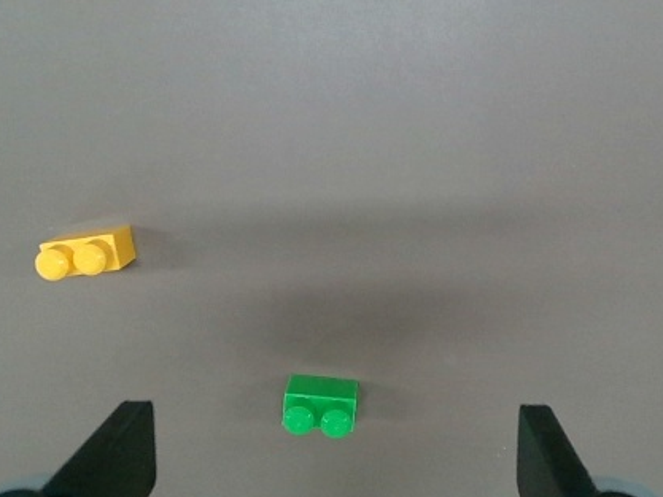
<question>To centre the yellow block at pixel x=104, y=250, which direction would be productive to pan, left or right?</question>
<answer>left</answer>
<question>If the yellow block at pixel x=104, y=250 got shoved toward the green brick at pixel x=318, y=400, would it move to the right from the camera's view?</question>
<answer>yes</answer>
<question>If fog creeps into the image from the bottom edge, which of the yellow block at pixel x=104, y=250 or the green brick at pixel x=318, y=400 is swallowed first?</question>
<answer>the green brick</answer>
